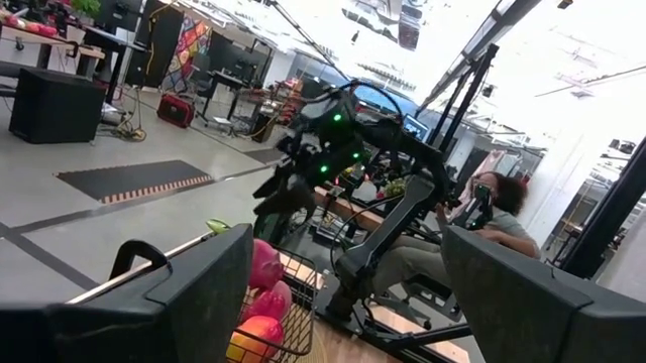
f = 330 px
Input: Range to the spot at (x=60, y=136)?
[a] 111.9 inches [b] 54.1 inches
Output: a
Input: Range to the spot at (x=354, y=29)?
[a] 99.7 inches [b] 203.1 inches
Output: b
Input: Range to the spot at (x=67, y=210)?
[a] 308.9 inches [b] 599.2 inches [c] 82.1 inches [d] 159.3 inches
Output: c
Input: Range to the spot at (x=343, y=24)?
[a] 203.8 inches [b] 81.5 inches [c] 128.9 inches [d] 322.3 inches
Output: a
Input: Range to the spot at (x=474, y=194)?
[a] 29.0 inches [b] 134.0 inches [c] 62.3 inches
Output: a
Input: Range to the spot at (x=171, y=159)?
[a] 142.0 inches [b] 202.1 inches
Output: a
